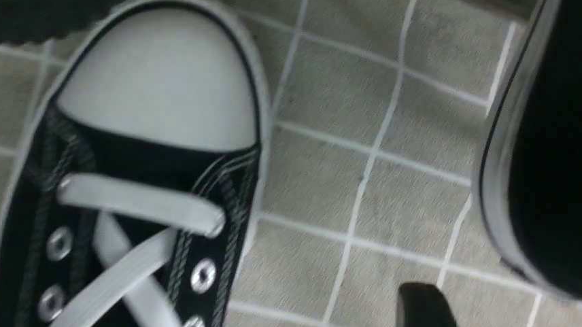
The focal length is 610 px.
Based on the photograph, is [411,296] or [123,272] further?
[123,272]

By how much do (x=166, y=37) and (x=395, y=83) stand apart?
10.5cm

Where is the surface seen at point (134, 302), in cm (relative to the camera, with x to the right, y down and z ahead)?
(-4.9, 4.3, 19.0)

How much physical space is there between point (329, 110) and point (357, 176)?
0.031 metres

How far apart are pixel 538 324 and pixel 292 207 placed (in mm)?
127

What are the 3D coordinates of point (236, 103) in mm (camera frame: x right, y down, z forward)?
(-19, -21, 215)

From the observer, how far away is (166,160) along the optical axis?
205 millimetres

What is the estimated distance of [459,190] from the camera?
276 mm

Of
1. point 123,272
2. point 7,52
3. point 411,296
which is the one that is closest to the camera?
point 411,296

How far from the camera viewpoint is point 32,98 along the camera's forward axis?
0.807ft

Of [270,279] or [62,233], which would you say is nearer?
[62,233]

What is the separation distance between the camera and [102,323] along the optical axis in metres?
0.194

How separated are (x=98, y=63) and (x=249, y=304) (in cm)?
11.8

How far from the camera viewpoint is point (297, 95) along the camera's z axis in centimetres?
26.4

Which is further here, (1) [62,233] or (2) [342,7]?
(2) [342,7]

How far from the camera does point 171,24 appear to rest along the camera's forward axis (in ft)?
0.710

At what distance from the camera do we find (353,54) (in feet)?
0.876

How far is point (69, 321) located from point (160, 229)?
0.040 meters

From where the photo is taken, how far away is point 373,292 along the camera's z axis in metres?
0.272

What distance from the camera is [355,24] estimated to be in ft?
0.875

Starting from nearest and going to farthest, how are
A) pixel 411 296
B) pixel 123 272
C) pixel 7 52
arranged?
1. pixel 411 296
2. pixel 123 272
3. pixel 7 52

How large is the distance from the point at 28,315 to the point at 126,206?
0.049 m

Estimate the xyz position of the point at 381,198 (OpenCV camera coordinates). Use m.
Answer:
(0.040, 0.016, 0.271)
